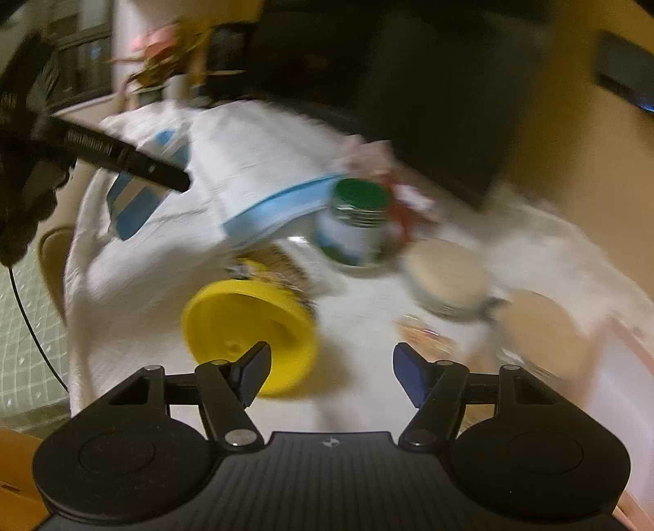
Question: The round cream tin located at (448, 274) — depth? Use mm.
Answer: 298 millimeters

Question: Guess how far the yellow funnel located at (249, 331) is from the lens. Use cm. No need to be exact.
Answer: 21 centimeters

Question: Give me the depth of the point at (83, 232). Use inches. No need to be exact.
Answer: 12 inches

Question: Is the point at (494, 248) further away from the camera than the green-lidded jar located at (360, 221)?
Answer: Yes

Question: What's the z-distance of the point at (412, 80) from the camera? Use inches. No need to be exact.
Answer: 12 inches

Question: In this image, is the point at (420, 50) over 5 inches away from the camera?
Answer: Yes

